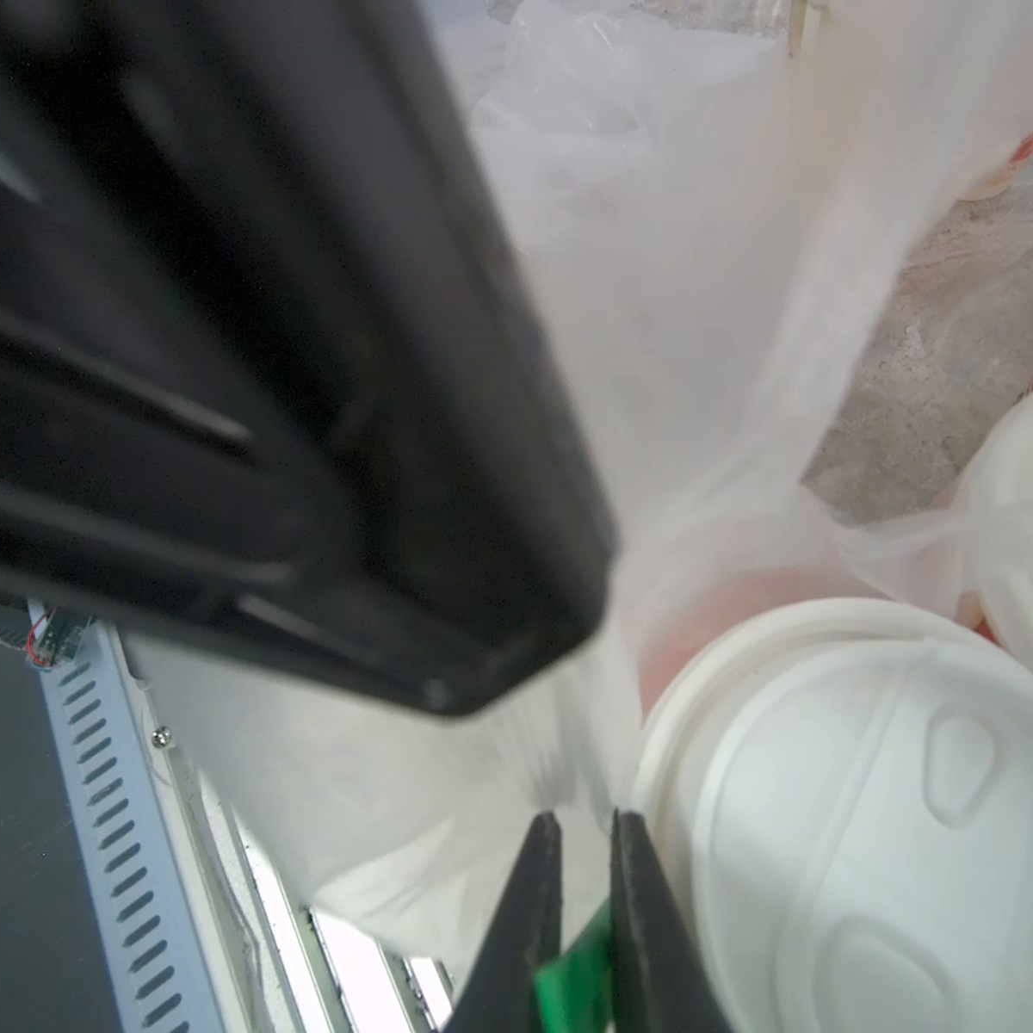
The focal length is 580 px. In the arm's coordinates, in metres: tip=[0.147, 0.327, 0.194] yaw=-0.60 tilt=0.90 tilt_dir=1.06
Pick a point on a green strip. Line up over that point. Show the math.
Green strip: at (569, 975)
Going straight down, the gripper lands at: (642, 817)
Error right in the picture ≈ -0.001 m
Error up in the picture ≈ -0.011 m
Picture right, in the arm's axes = (cos(yaw), sin(yaw)) = (cos(-0.60), sin(-0.60)) = (0.825, -0.565)
Picture up, in the arm's axes = (-sin(yaw), cos(yaw)) = (0.565, 0.825)
Move = error right × picture right + error up × picture up = -0.001 × (0.825, -0.565) + (-0.011) × (0.565, 0.825) = (-0.007, -0.009) m
Goal = tip + move = (0.147, 0.327) + (-0.007, -0.009) = (0.140, 0.318) m
Distance to move = √((-0.007)² + (-0.009)²) = 0.011 m
Already lined up (within 0.02 m)? 0.011 < 0.02, so yes
